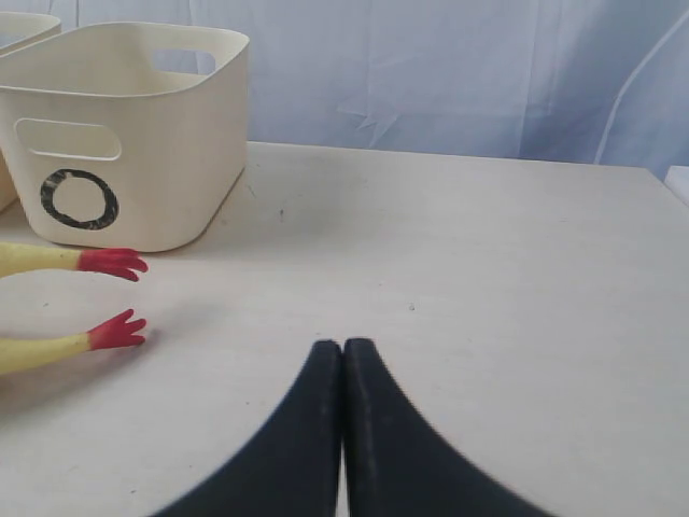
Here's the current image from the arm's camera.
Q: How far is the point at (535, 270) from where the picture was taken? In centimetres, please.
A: Somewhere near 48.1 cm.
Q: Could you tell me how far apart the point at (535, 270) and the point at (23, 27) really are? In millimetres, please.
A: Approximately 606 mm.
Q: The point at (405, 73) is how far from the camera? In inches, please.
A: Looks like 29.5 in.
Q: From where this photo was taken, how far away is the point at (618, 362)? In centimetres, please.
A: The depth is 38.8 cm.
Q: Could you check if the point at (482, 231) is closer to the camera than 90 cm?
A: Yep
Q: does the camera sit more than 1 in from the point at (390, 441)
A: Yep
